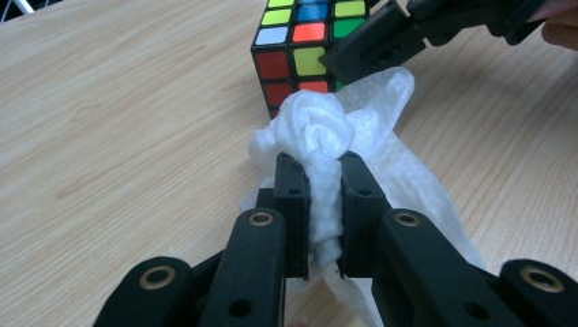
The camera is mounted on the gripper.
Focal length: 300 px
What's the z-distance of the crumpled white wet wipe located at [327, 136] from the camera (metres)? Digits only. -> 0.10
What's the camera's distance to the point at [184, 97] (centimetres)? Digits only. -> 21
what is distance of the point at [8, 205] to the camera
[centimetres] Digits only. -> 16
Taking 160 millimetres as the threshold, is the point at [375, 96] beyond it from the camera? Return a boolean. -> False
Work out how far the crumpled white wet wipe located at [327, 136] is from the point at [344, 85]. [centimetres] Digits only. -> 5
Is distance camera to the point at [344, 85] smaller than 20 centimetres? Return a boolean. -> True
